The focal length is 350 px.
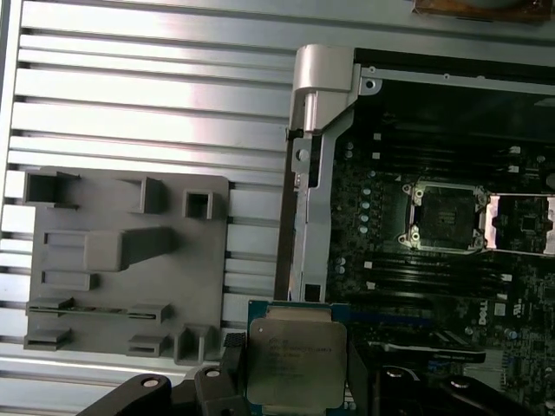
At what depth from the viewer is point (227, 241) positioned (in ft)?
1.295

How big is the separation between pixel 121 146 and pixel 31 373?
283mm

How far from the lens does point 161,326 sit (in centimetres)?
38.7

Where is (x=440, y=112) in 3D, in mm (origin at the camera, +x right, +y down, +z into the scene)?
(147, -89, 304)

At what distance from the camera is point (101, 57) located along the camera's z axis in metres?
0.399

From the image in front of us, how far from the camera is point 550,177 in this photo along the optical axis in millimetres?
368

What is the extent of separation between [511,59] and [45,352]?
0.641 metres

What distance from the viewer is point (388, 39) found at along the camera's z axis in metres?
0.399

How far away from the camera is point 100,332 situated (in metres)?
0.387

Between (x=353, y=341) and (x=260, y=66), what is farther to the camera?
(x=260, y=66)

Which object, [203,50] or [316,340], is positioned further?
[203,50]

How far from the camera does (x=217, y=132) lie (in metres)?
0.397

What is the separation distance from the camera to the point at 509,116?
300 millimetres

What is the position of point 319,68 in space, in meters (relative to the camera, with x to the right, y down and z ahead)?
(0.029, -0.094, 0.225)

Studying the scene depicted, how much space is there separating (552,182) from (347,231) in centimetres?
22.8

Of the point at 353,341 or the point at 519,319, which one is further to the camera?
the point at 519,319

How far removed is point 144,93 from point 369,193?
0.925 ft

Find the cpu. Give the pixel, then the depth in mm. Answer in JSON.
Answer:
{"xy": [297, 362], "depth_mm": 148}
